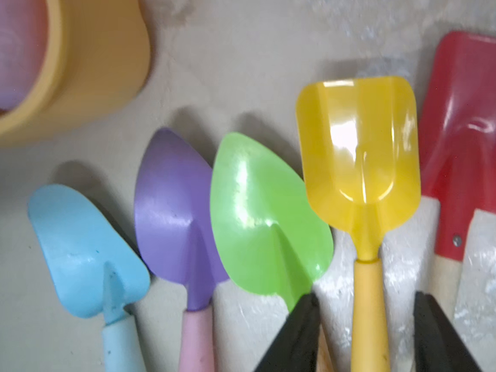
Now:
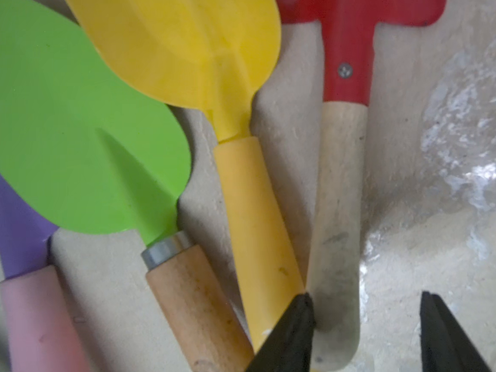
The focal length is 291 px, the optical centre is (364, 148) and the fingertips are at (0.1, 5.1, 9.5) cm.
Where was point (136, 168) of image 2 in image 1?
[293, 256]
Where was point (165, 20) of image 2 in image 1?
[347, 182]
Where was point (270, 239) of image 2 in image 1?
[381, 335]
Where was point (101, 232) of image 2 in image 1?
[258, 293]
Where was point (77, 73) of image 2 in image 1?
[278, 192]
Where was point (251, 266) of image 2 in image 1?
[367, 350]
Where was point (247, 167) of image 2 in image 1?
[374, 281]
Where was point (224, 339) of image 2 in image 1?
out of view
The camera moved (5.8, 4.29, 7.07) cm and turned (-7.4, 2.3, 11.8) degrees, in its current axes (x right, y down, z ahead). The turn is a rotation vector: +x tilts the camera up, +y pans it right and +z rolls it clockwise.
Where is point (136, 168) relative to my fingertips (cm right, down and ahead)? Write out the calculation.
Match in image 1: (293, 256)
Lens distortion: small
With the camera's turn undone = (293, 256) rotated by (7.4, -2.3, -11.8) degrees = (303, 229)
Parallax in x = 303 - 136 = 167 px
Pixels from centre = 303 - 364 = -61 px
Depth = (focal length * move right - pixels from centre * move ahead) / parallax = (291 * 5.8 - (-61) * 7.07) / 167 = (1687.8 - (-431.27)) / 167 = 2119.07 / 167 = 12.7 cm
Right of the camera = (x - centre x) * depth / focal length = (136 - 364) * 12.7 / 291 = -10.0 cm
Down from the camera = (y - centre y) * depth / focal length = (168 - 148) * 12.7 / 291 = 0.9 cm
From the fingertips = (right, down, depth) - fingertips = (-10.0, 0.9, 12.7) - (0.1, 5.1, 9.5) = (-10.1, -4.2, 3.2) cm
If I closed now, would that point be between the fingertips? no
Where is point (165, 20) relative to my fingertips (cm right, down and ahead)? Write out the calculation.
Match in image 1: (347, 182)
Lens distortion: small
With the camera's turn undone = (347, 182) rotated by (7.4, -2.3, -11.8) degrees = (339, 148)
Parallax in x = 339 - 165 = 174 px
Pixels from centre = 339 - 364 = -25 px
Depth = (focal length * move right - pixels from centre * move ahead) / parallax = (291 * 5.8 - (-25) * 7.07) / 174 = (1687.8 - (-176.75)) / 174 = 1864.55 / 174 = 10.7 cm
Right of the camera ~ -7.3 cm
Down from the camera ~ -4.4 cm
From the fingertips = (right, down, depth) - fingertips = (-7.3, -4.4, 10.7) - (0.1, 5.1, 9.5) = (-7.4, -9.5, 1.2) cm
If I closed now, would that point be between the fingertips? no
